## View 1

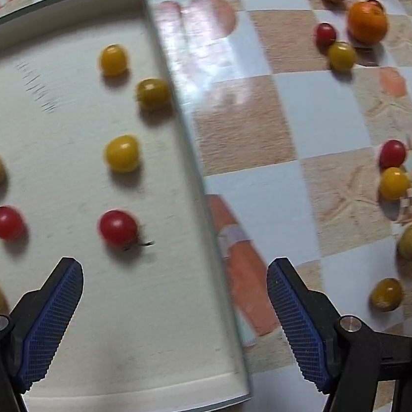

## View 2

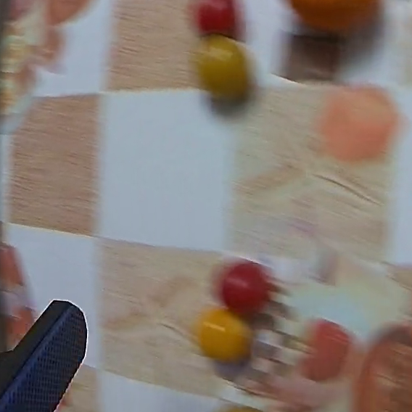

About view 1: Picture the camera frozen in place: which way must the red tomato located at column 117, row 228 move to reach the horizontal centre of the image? right
